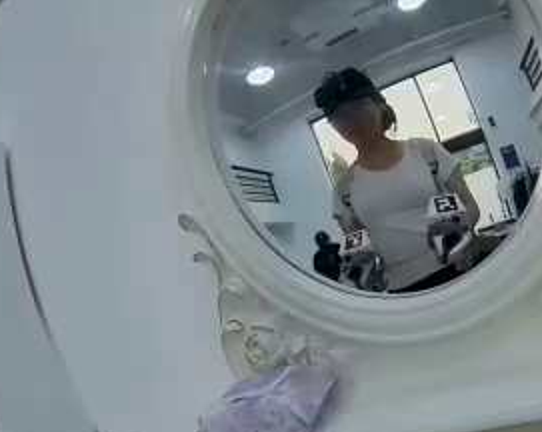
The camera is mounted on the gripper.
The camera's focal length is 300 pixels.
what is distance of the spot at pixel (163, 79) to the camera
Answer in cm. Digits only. 52.2
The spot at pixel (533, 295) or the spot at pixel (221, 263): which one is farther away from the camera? spot at pixel (221, 263)
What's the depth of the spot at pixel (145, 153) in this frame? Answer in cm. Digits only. 55.4
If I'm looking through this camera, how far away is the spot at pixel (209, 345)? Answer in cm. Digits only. 49.9
